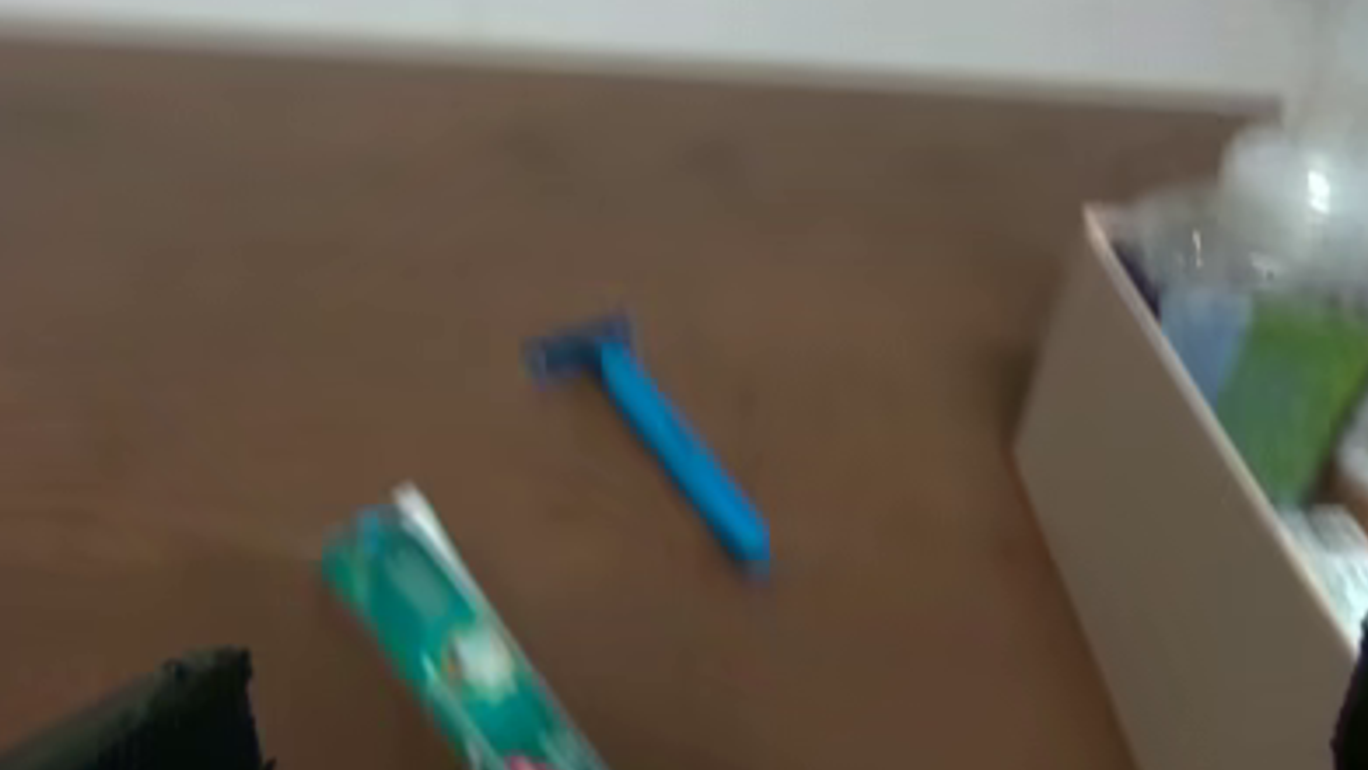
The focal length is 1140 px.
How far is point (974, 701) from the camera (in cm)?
29.5
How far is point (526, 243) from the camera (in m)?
0.450
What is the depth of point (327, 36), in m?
0.585
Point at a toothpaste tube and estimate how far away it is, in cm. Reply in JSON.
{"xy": [393, 568], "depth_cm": 29.2}
